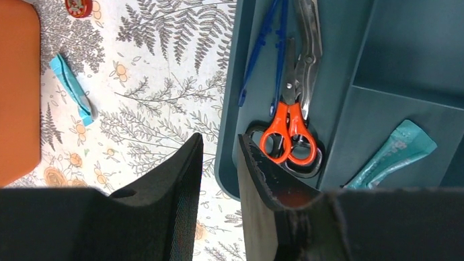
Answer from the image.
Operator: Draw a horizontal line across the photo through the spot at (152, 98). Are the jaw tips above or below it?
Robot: Below.
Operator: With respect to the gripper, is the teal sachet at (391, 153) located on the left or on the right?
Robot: Right.
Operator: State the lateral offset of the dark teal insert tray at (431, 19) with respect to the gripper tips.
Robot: 12.4cm right.
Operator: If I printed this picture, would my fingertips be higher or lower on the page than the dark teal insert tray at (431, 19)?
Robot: Lower.
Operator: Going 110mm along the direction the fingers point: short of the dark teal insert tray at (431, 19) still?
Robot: No.
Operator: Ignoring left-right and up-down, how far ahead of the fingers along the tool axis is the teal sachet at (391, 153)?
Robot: 1.7cm.
